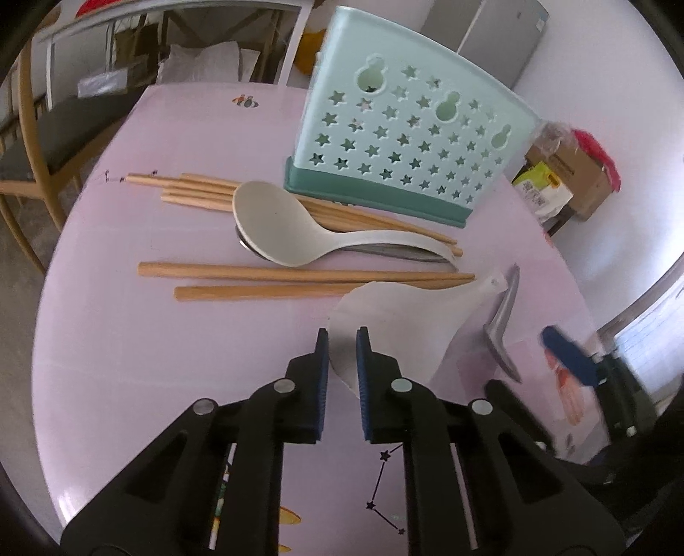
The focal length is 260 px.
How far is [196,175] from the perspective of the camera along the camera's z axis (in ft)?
0.56

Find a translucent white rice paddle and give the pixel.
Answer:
(411, 325)

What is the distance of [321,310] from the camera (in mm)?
144

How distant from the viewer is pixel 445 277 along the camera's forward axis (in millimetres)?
191

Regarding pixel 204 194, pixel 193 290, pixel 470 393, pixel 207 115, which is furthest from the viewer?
pixel 207 115

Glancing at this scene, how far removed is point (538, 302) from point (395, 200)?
0.643 ft

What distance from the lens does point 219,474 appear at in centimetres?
4.9

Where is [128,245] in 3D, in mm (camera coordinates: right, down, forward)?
(-133, -17, 122)

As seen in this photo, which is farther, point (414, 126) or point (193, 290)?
point (414, 126)

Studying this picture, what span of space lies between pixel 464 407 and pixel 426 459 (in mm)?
29

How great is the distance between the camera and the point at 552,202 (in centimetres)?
93.2

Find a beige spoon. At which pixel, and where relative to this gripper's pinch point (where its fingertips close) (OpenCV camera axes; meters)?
[282,231], offset (-0.034, -0.058, 0.013)

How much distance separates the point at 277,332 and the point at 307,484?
77mm

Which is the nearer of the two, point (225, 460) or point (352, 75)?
point (225, 460)

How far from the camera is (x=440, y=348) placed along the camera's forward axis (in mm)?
146

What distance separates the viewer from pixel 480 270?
8.64 inches

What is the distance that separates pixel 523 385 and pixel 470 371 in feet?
0.20

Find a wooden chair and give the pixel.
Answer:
(26, 141)

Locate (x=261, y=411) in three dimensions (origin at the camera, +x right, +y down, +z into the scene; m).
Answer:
(-0.023, 0.039, 0.064)

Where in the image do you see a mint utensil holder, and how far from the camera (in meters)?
(411, 146), 0.174 meters

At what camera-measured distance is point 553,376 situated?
173 millimetres
